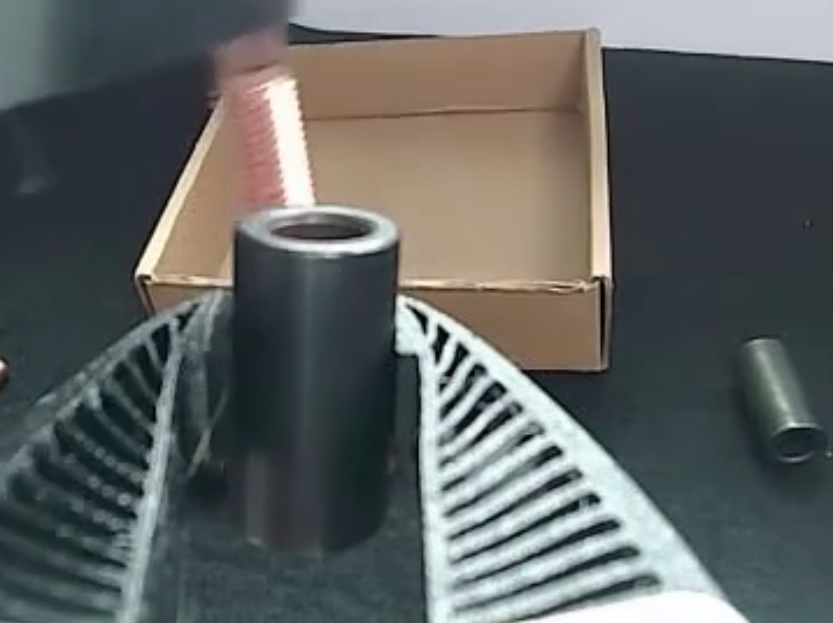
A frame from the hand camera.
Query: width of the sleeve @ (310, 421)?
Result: 1.9 centimetres
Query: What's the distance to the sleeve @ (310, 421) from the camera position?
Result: 11.7 centimetres
